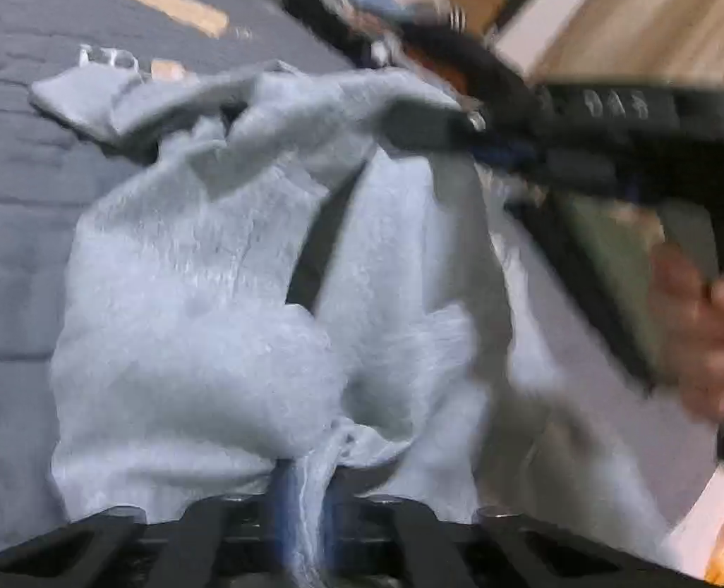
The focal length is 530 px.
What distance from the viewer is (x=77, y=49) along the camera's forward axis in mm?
405

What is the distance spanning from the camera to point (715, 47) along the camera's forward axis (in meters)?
1.22

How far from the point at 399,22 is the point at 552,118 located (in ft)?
3.39

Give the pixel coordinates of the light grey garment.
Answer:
[214,304]

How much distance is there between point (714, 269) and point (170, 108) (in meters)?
0.30

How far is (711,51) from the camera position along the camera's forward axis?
48.50 inches

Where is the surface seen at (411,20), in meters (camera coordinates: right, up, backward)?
(0.116, 0.590, -1.021)

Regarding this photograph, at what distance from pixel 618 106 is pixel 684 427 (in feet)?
2.13

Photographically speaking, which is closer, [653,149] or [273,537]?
[273,537]

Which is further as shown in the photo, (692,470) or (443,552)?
(692,470)

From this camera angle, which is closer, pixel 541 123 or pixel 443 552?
pixel 443 552

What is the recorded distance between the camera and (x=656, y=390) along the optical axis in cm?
62.4

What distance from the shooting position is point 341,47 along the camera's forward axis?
3.557 ft

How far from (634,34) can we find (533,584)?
188.2cm

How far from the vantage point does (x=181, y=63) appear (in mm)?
517

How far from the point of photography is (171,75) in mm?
466

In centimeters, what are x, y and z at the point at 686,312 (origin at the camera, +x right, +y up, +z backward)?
(12.2, -0.4, -17.0)

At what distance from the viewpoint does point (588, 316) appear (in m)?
0.64
